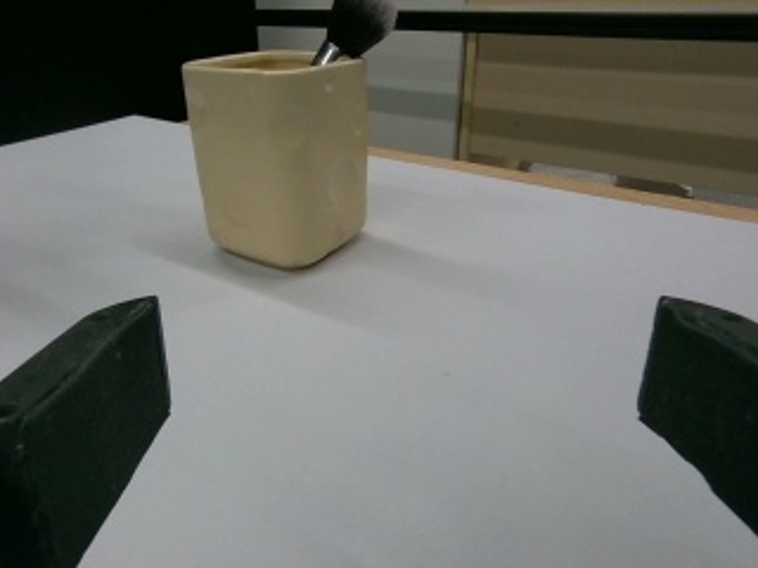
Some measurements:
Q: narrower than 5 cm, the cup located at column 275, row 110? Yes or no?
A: no
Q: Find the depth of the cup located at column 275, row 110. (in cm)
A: 24.8
